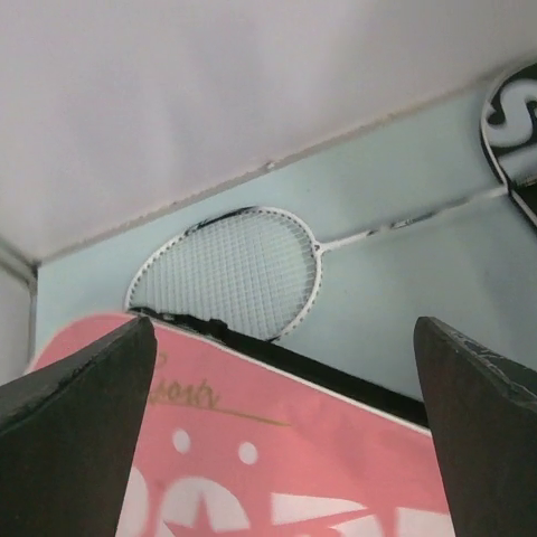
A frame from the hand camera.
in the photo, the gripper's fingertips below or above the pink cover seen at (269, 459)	above
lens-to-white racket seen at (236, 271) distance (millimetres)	563
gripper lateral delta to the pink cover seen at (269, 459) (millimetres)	14 left
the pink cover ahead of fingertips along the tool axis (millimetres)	58
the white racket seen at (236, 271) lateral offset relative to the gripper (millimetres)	56 left
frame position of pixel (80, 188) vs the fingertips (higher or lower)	higher
